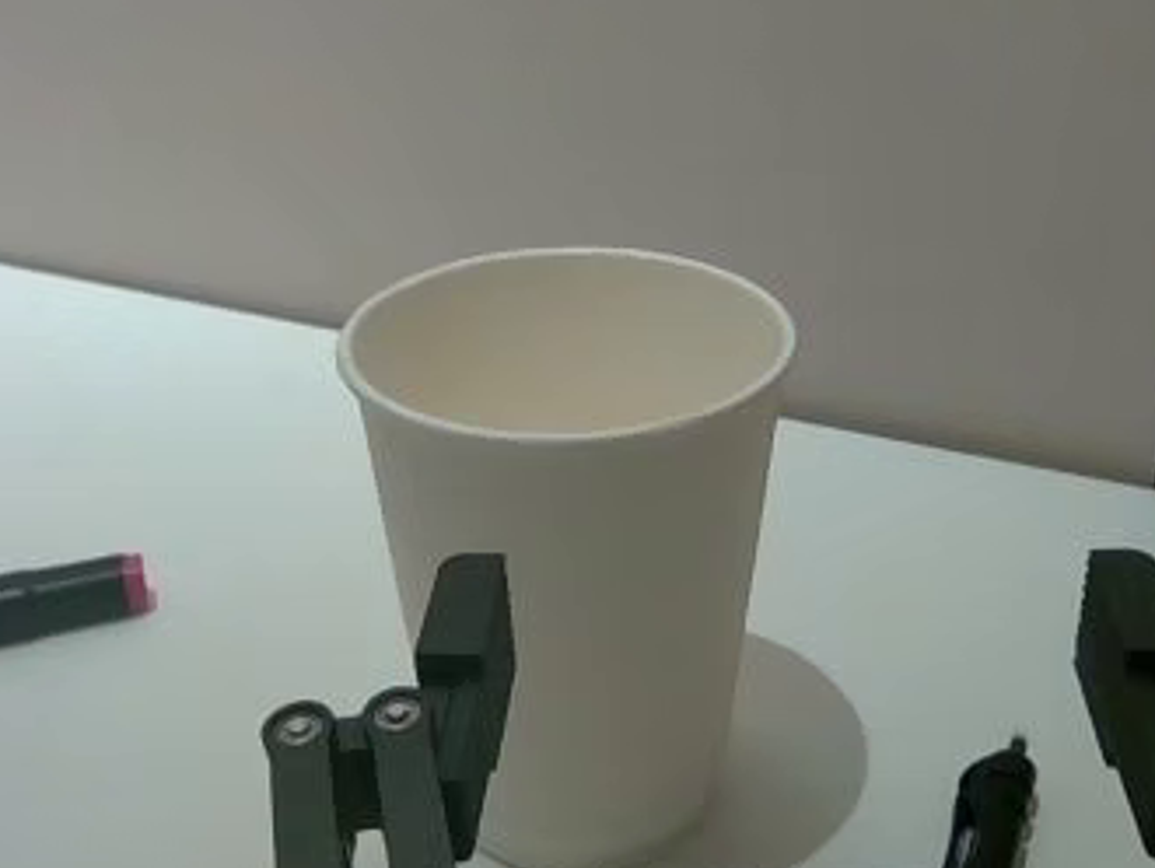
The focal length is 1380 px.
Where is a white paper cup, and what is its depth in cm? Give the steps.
Position in the image: (568, 404)
Edge pixels: (541, 248), (690, 821)
Size in the image = √((690 - 541)² + (821 - 248)²) = 592 px
Real size ≈ 12.8 cm
Depth = focal length × real size / size in the image = 1380 × 12.8 / 592 = 29.8 cm
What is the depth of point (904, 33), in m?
0.414
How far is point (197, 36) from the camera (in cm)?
51.0
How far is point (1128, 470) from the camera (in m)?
0.443
